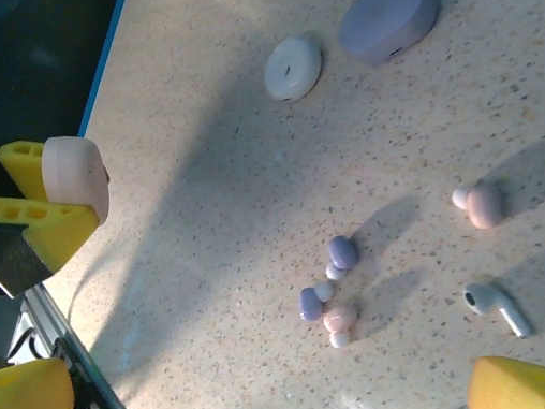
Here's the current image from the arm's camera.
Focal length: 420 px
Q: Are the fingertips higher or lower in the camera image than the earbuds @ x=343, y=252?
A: Lower.
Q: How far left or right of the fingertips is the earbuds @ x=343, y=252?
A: 1.9 in right.
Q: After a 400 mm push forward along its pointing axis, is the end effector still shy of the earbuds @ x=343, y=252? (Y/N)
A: N.
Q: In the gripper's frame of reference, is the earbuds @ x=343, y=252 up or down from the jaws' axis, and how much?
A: 2.2 in down.
